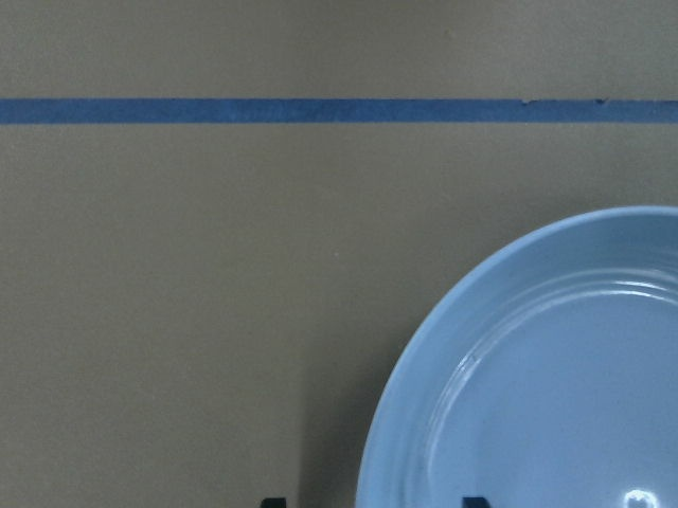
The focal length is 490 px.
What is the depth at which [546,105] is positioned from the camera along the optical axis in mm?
197

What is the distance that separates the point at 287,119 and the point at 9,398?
0.14 m

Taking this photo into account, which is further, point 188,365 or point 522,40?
point 522,40

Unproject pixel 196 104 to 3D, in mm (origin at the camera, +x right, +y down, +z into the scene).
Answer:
(-54, -57, 185)

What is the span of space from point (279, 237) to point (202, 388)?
0.06 meters

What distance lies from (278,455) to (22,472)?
8.3cm

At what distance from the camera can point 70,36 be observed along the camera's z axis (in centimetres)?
18.5

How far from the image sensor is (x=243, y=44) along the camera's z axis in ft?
0.62

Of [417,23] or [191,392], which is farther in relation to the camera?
[417,23]

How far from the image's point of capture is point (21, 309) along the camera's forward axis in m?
0.17

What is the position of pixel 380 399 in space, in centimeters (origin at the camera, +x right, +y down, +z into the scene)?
(1.4, 4.6, 15.9)

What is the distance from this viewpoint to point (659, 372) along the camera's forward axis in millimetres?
177

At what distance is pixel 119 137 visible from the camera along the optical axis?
18.0cm

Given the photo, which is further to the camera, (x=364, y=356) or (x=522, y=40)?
(x=522, y=40)

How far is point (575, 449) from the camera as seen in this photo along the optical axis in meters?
0.17

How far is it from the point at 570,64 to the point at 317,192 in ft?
0.39

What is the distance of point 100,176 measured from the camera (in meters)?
0.18

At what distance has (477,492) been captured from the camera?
16.5 cm

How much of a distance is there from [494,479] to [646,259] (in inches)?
3.65

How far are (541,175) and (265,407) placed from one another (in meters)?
0.14

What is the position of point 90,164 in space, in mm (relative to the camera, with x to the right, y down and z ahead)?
(-90, -33, 178)
